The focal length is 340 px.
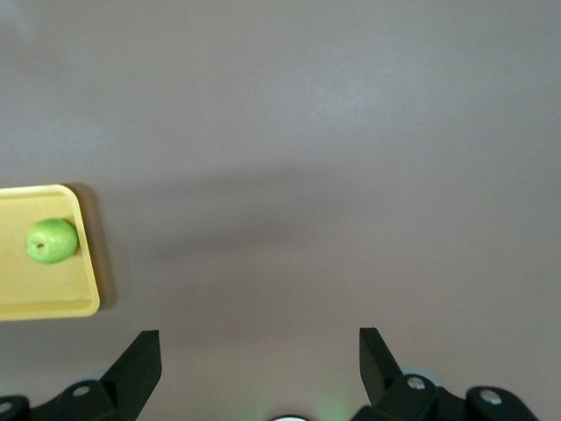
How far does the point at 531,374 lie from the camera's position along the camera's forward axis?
67.7cm

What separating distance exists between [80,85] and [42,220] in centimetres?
27.0

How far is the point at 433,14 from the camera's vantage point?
1.762ft

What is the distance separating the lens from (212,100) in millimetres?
587

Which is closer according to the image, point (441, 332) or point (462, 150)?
point (462, 150)

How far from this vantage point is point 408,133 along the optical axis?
58.3 centimetres

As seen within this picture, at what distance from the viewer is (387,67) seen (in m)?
0.559

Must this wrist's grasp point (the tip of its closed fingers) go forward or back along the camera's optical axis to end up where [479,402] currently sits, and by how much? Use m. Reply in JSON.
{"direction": "back", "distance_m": 0.070}

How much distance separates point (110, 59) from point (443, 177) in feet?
2.020

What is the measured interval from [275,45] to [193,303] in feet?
1.659

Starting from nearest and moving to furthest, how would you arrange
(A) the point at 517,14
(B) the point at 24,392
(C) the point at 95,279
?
(A) the point at 517,14 → (C) the point at 95,279 → (B) the point at 24,392

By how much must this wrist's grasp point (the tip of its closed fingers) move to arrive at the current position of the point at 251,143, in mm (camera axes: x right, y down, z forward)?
(-45, -181, 437)

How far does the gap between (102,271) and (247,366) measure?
0.354 meters

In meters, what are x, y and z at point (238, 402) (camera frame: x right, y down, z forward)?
(-0.095, 0.413, 0.731)

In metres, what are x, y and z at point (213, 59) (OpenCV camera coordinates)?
(-0.117, -0.258, 0.571)

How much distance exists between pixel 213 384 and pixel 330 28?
72.8cm

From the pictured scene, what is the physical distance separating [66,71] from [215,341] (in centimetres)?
57.7

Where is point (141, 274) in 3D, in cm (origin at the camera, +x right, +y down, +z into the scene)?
(-28.0, 12.5, 67.2)

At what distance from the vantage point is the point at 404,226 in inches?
24.44

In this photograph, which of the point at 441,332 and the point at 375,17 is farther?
the point at 441,332

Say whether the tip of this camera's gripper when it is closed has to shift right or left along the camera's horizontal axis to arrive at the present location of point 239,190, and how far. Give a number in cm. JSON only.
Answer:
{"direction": "left", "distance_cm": 6.8}

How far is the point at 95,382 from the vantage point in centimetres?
10.9

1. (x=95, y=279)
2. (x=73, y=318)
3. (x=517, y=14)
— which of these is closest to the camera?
(x=517, y=14)

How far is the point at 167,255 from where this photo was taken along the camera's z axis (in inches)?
25.96

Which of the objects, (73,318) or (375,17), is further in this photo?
(73,318)

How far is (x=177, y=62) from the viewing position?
1.888 ft

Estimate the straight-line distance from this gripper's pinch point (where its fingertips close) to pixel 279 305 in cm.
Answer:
52.3
